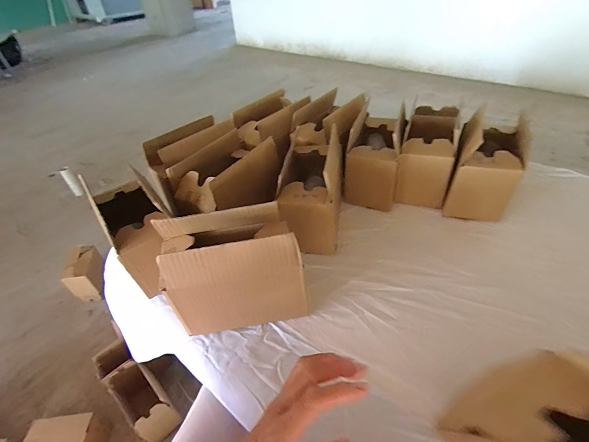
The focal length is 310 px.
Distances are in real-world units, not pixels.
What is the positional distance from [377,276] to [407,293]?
0.05m

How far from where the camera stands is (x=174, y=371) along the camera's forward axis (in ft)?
3.65

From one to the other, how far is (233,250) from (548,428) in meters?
0.30

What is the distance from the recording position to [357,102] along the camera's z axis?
64.4cm

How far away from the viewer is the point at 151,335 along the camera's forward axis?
900 mm

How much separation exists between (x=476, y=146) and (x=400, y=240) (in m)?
0.20

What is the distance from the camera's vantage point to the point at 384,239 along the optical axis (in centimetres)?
56.4

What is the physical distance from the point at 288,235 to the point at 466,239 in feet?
1.19

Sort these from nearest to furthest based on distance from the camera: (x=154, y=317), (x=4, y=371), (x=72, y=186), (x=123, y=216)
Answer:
(x=123, y=216), (x=154, y=317), (x=4, y=371), (x=72, y=186)

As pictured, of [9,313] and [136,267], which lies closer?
[136,267]

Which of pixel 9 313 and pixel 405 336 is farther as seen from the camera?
pixel 9 313

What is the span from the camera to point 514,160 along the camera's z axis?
1.711ft

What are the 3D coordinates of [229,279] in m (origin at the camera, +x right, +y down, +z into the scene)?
(-0.079, 0.071, 0.378)

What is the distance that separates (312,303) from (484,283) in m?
0.27

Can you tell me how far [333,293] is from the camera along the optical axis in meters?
0.49

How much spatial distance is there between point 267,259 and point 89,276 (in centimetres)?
119.0

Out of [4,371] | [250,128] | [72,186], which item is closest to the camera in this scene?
[250,128]

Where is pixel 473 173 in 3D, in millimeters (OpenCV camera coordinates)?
(303, -80, 524)

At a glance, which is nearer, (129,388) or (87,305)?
(129,388)

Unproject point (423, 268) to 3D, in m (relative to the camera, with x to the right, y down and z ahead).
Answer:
(0.211, 0.078, 0.509)

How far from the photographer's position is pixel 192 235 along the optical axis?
443 mm

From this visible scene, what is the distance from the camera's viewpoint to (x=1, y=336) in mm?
1186

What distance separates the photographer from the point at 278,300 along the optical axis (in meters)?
0.42
